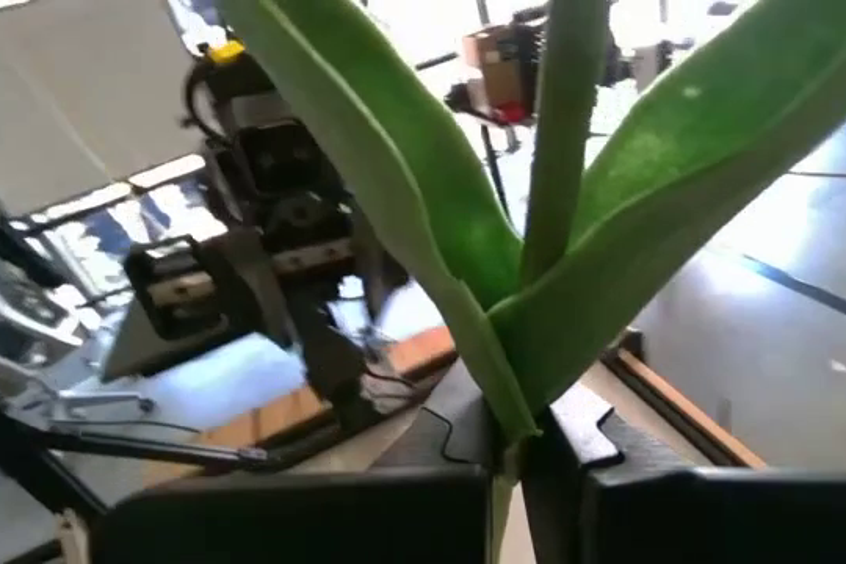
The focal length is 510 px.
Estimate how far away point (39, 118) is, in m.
2.488
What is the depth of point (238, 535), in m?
0.035
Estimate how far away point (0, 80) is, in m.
2.392
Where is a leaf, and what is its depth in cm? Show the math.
Location: (749, 102)
Opposite edges: (640, 101), (742, 206)
Apparent span = √((742 - 640)² + (206 - 101)²) = 146 px
Actual span ≈ 2.6 cm
Distance = focal length × actual span / apparent span = 510 × 2.6 / 146 = 9.1 cm
